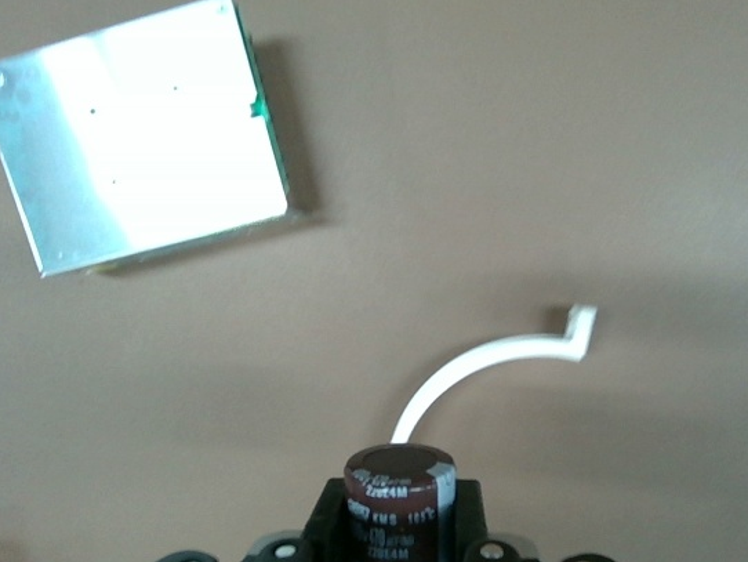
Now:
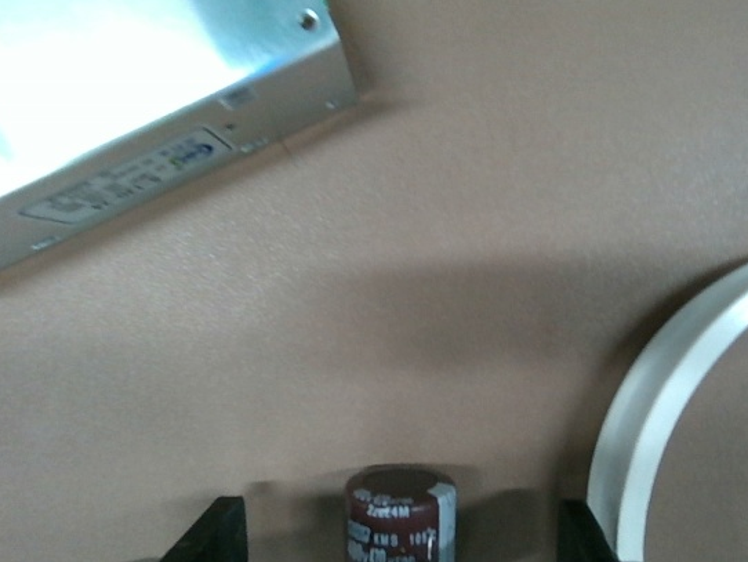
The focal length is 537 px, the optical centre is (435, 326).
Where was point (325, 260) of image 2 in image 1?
[279, 292]
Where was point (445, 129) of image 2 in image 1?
[352, 237]
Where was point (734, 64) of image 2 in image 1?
[513, 233]
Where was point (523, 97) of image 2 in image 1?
[395, 229]
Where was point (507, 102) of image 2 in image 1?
[386, 230]
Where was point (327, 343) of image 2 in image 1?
[273, 333]
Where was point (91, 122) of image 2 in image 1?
[176, 225]
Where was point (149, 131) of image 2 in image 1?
[200, 233]
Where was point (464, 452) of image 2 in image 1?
[332, 403]
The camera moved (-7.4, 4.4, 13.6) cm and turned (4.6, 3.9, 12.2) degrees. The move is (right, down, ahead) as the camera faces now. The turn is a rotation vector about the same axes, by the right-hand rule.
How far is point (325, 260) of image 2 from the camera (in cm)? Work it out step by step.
In image 1: (279, 292)
Lens distortion: small
With the camera's turn undone = (279, 292) rotated by (-4.6, -3.9, -12.2) degrees = (239, 373)
Shift in y = 373 − 260 = 113 px
Pixels from centre = 373 − 326 = 47 px
Depth = (focal length × move down − pixels from centre × move ahead) / shift = (537 × 4.4 − 47 × 13.6) / 113 = (2362.8 − 639.2) / 113 = 1723.6 / 113 = 15.3 cm
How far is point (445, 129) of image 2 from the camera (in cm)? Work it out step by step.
In image 1: (352, 237)
Lens distortion: small
With the camera's turn undone = (352, 237) rotated by (-4.6, -3.9, -12.2) degrees = (303, 303)
Shift in y = 303 − 129 = 174 px
Pixels from centre = 303 − 326 = -23 px
Depth = (focal length × move down − pixels from centre × move ahead) / shift = (537 × 4.4 − (-23) × 13.6) / 174 = (2362.8 − (-312.8)) / 174 = 2675.6 / 174 = 15.4 cm
